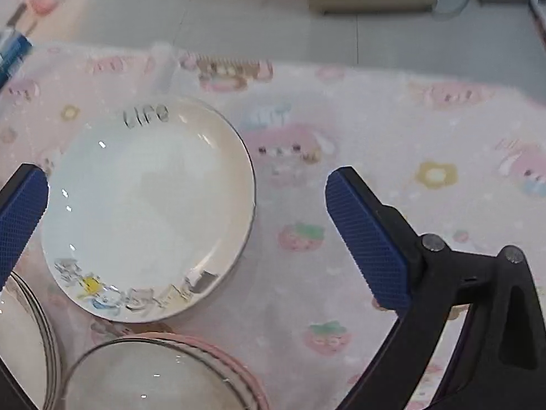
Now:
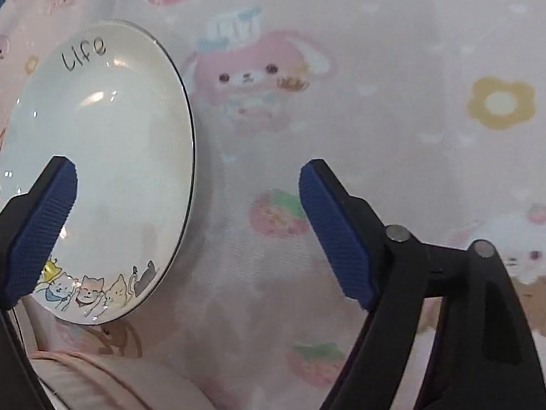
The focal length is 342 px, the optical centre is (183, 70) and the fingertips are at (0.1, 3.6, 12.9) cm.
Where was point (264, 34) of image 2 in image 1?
[292, 125]
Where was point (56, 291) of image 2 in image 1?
[102, 301]
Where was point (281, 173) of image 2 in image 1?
[300, 212]
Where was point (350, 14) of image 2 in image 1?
[350, 119]
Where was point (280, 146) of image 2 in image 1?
[300, 196]
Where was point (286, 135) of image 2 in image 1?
[304, 189]
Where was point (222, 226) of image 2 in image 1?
[257, 247]
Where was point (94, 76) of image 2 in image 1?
[153, 135]
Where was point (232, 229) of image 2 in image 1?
[264, 248]
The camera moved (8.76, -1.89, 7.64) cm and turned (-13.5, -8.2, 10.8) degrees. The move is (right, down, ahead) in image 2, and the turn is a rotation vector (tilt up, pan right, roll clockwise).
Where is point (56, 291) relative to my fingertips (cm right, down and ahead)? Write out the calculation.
In image 1: (102, 301)
Lens distortion: too large to triangulate
Depth ≈ 18.4 cm
Right of the camera ≈ -8.6 cm
Down from the camera ≈ 14.9 cm
From the fingertips = (right, down, depth) - fingertips = (-8.6, 14.9, 18.4) - (0.1, 3.6, 12.9) = (-8.7, 11.3, 5.5) cm
Between the fingers? no
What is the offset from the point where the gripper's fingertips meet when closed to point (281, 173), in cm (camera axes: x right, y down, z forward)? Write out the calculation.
In image 1: (300, 212)
Lens distortion: too large to triangulate
Depth ≈ 15.4 cm
Right of the camera ≈ 4.7 cm
Down from the camera ≈ 4.9 cm
From the fingertips = (right, down, depth) - fingertips = (4.7, 4.9, 15.4) - (0.1, 3.6, 12.9) = (4.6, 1.3, 2.5) cm
Between the fingers? no
